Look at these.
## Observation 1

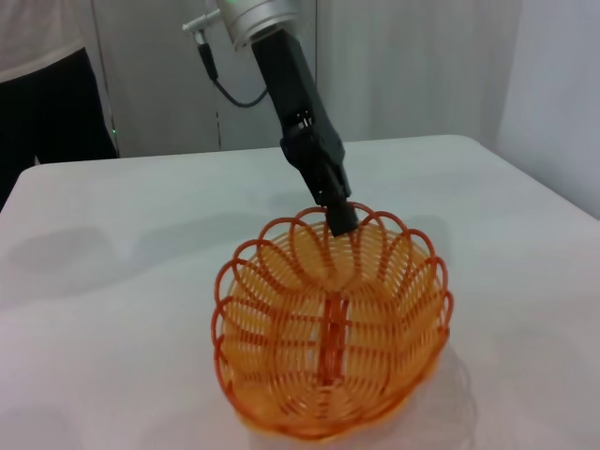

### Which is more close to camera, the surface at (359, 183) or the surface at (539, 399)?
The surface at (539, 399).

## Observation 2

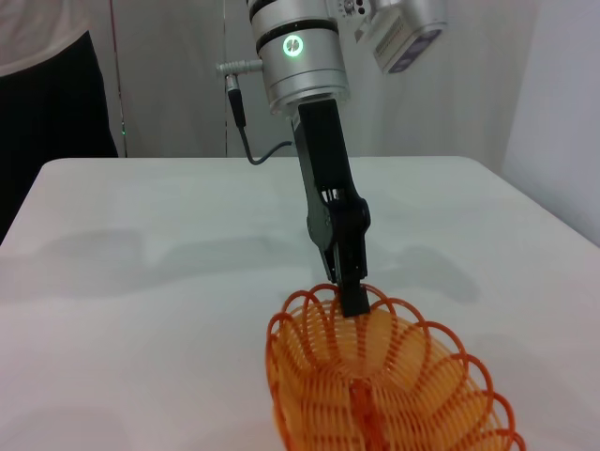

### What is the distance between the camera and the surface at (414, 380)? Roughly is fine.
About 35 cm.

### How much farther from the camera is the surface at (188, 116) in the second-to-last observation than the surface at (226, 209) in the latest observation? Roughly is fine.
111 cm.

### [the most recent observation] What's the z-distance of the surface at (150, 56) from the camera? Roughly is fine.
About 163 cm.

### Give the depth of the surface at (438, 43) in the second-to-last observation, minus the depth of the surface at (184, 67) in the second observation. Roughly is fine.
-70 cm.

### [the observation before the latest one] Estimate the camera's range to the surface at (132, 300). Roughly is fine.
About 46 cm.

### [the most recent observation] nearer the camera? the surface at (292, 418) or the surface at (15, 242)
The surface at (292, 418).

